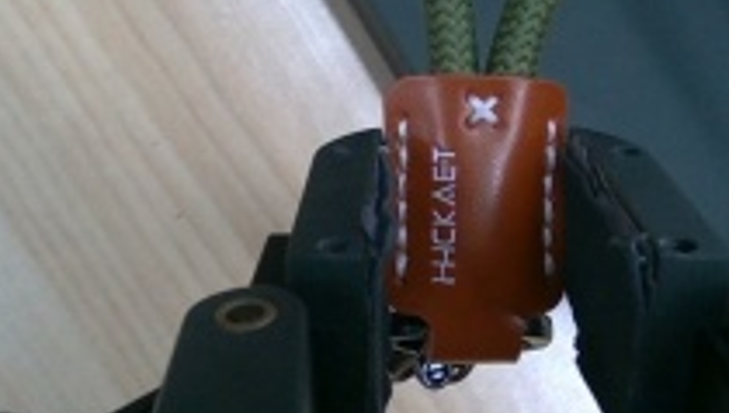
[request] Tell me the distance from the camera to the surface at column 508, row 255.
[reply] 0.095 meters
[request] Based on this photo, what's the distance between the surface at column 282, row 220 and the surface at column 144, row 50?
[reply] 0.070 meters
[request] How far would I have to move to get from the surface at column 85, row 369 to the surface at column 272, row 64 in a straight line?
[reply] 0.109 meters
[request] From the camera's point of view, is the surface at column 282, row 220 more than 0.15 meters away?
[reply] yes
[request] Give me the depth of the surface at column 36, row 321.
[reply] 0.235 meters
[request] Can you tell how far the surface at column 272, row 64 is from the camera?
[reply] 0.242 meters
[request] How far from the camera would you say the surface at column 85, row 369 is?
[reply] 0.235 meters
